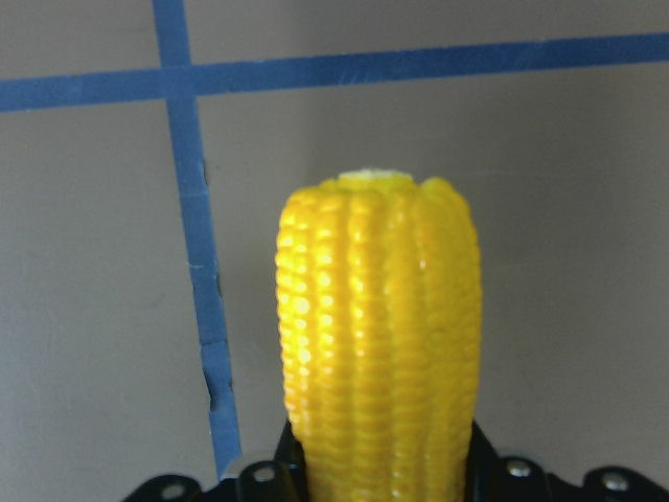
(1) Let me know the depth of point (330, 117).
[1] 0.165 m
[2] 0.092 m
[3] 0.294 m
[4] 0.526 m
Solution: [1]
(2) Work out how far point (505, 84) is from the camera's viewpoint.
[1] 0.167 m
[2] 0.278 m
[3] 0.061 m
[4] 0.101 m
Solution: [1]
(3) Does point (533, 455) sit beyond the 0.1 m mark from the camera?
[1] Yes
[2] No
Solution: [1]
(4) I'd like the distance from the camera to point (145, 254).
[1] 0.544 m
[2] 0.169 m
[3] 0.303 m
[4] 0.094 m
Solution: [2]
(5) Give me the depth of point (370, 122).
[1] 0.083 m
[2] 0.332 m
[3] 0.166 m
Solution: [3]
